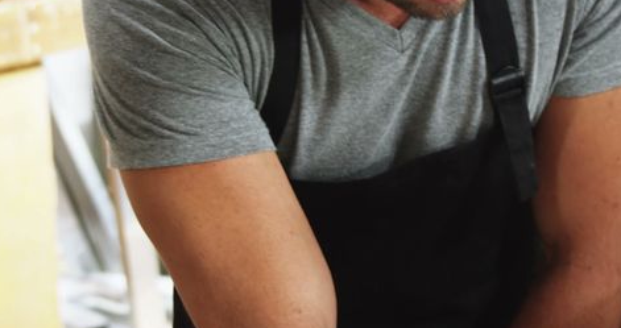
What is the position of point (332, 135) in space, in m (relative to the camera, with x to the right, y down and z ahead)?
(0.03, -0.03, 1.76)

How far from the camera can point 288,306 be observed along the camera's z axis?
1.61 metres

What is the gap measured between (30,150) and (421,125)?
1.88 meters

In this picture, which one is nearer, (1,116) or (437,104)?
(437,104)

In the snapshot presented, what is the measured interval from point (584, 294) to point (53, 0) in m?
1.87

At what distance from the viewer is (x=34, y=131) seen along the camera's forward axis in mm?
3503

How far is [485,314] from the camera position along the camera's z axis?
1.94 m

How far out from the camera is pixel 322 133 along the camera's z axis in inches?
69.3

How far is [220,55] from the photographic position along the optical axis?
5.45 feet

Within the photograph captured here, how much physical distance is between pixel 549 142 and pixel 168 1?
0.49m

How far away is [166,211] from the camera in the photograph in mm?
1631

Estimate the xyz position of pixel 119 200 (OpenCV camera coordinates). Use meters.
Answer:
(-0.45, 0.09, 3.75)

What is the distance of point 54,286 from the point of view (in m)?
3.65

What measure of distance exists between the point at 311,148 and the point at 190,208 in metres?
0.20

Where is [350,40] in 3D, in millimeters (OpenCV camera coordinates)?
(43, -135, 1727)

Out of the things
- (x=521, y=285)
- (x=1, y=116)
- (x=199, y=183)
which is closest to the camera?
(x=199, y=183)

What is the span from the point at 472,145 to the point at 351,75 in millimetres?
177

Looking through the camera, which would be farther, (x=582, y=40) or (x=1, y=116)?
(x=1, y=116)

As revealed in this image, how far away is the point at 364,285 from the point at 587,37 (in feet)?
1.27

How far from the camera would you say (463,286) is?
189 centimetres

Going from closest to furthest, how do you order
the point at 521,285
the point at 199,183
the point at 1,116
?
the point at 199,183
the point at 521,285
the point at 1,116

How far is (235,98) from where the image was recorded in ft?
5.40

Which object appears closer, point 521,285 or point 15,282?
point 521,285
